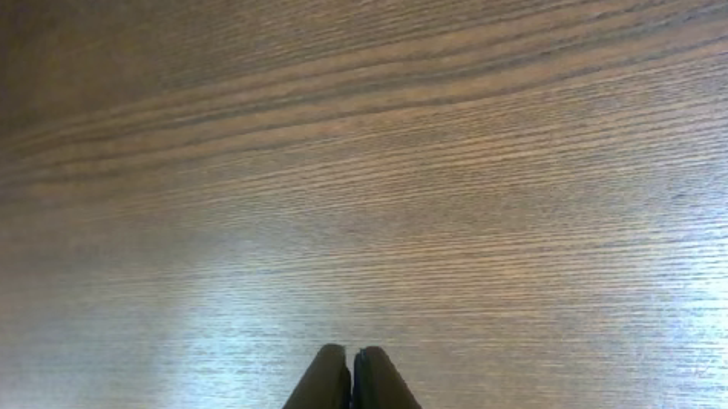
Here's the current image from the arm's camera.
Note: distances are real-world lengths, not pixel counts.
line length the spot at pixel column 380, row 204 to the spot at pixel column 722, row 320: 0.152 m
depth at the spot at pixel column 134, row 172: 0.280 m
the spot at pixel column 722, row 320 depth estimate: 0.211 m
the spot at pixel column 377, row 9 camera range: 0.209 m
which farther the spot at pixel column 201, row 395 vs the spot at pixel column 380, row 204: The spot at pixel column 201, row 395
sensor-to-spot at pixel column 656, row 279 distance: 0.213 m
